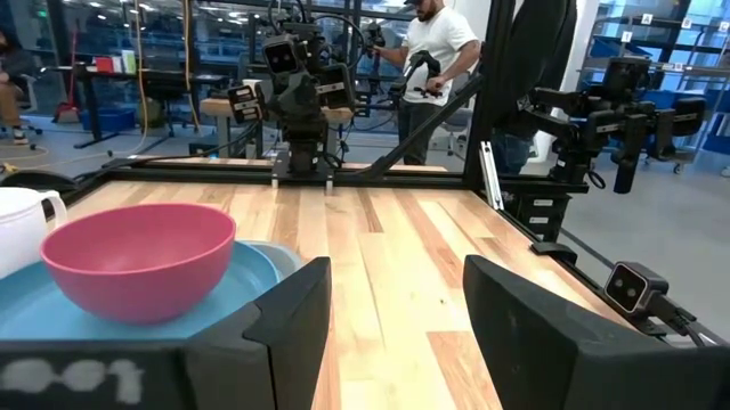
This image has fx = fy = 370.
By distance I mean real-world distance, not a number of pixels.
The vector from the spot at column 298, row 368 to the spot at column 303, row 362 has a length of 4 mm.
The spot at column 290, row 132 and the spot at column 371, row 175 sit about 205 mm from each other.
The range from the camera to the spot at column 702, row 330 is 367 mm.
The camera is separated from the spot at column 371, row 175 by 815 mm.
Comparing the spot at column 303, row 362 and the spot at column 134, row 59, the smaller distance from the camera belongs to the spot at column 303, row 362.
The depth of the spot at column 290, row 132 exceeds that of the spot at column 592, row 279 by 219 mm.
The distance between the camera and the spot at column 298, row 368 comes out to 72 mm.
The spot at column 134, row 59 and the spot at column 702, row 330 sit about 4207 mm from each other.
